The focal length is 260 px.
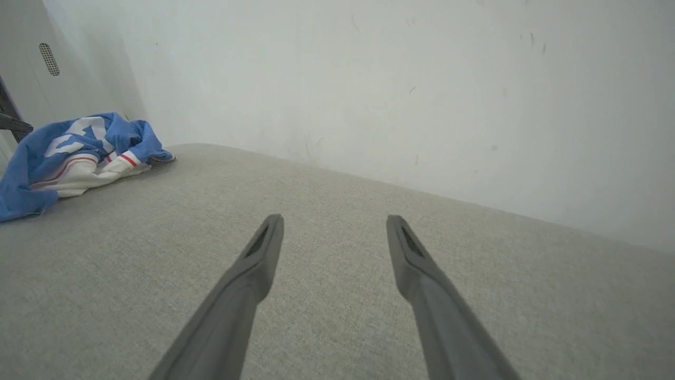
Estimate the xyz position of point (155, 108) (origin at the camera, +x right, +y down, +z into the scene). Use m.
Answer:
(-0.644, -0.287, 0.913)

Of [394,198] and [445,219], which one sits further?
[394,198]

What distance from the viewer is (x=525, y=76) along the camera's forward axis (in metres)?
0.378

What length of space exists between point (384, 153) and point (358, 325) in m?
0.420

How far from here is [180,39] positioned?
70.3 cm

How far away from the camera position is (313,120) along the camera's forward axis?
0.603 meters

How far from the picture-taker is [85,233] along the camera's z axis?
0.870 ft

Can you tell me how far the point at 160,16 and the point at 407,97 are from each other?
28.85 inches

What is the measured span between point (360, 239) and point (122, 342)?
0.195 meters

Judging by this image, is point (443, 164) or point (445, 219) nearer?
point (445, 219)

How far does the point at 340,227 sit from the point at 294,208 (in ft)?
0.212

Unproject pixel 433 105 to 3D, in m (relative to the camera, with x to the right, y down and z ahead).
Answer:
(0.174, -0.149, 0.461)

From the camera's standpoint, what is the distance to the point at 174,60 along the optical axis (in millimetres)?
754

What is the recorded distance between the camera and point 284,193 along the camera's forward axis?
0.339 m

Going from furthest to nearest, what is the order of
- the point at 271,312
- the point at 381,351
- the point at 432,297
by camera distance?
the point at 271,312 > the point at 381,351 > the point at 432,297

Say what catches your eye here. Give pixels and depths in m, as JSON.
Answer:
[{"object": "white wall", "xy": [369, 78], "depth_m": 0.496}]

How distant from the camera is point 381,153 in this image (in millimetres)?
554

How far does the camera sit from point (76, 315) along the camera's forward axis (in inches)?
7.14
